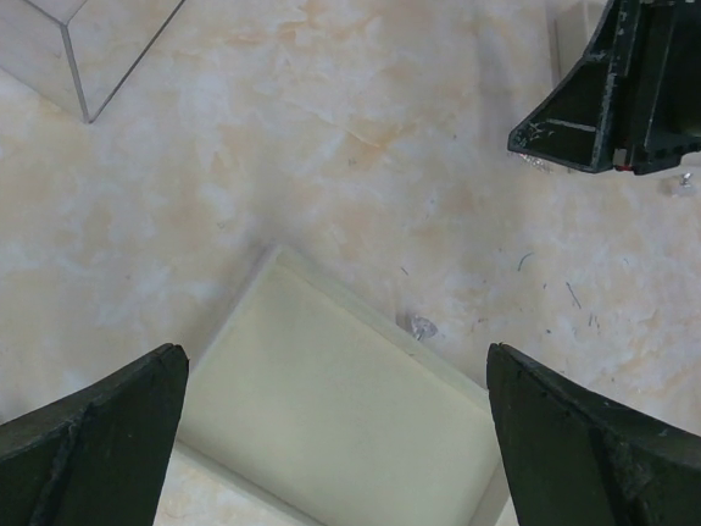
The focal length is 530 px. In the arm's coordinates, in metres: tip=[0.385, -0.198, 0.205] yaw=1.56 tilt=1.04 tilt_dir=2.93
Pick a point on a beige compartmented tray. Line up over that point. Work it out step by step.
Beige compartmented tray: pixel (334, 419)
Going straight down, the gripper lands at: (233, 361)
Gap right in the picture ≈ 0.066 m
Gap up in the picture ≈ -0.036 m
Picture right, in the arm's axes = (cos(yaw), sin(yaw)) = (cos(1.56), sin(1.56)) = (0.011, 1.000)
Picture up, in the arm's axes = (-sin(yaw), cos(yaw)) = (-1.000, 0.011)
Move = gap right * picture right + gap up * picture up = 0.066 * (0.011, 1.000) + (-0.036) * (-1.000, 0.011) = (0.037, 0.066) m
Target = tip + move = (0.385, -0.198) + (0.037, 0.066) = (0.422, -0.132) m
Distance to move = sqrt(0.037^2 + 0.066^2) = 0.076 m
Lined up already (within 0.02 m)? 0.076 >= 0.02, so no
